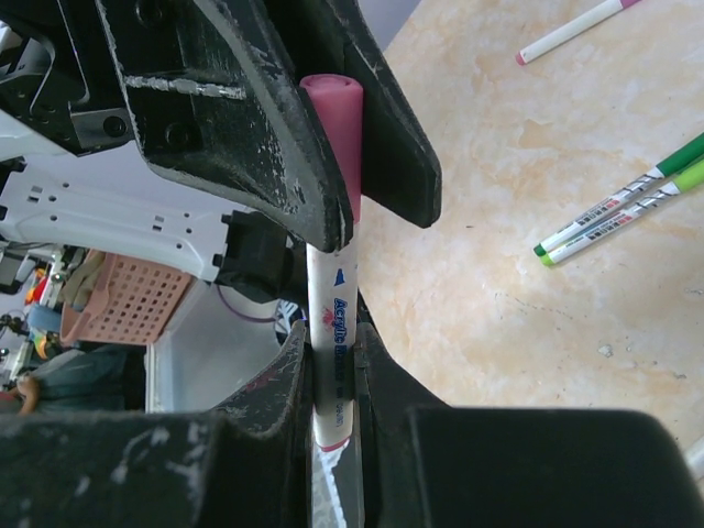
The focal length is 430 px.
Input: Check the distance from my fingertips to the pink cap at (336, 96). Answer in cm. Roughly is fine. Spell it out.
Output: nine centimetres
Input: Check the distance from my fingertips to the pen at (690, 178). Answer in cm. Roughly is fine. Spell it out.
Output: twenty-seven centimetres
